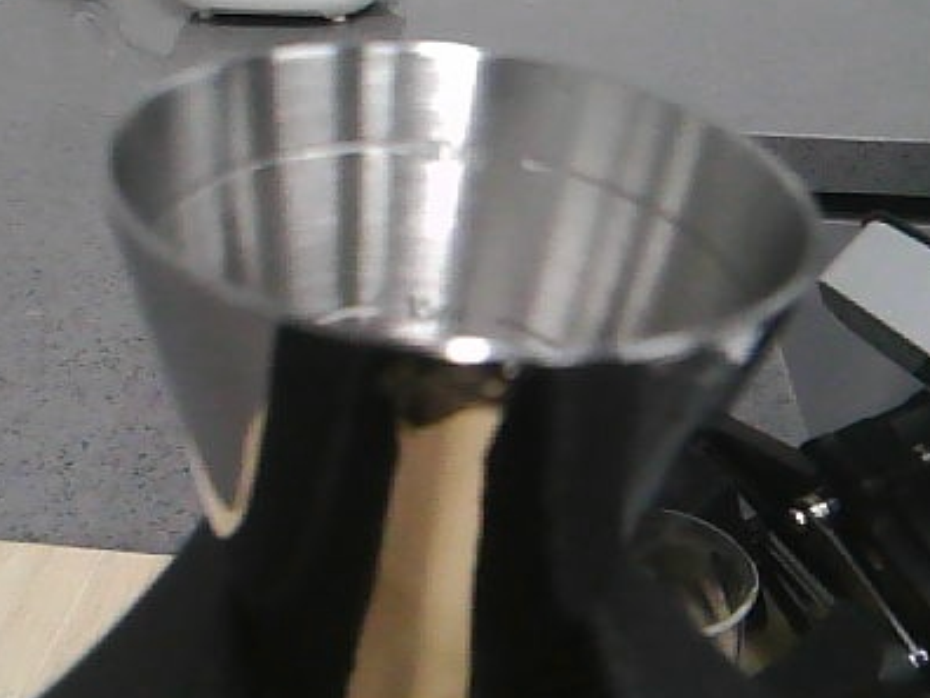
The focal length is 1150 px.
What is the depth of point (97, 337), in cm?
52.4
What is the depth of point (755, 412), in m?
0.476
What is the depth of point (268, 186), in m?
0.091
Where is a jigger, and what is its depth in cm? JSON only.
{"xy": [456, 285], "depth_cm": 10.5}
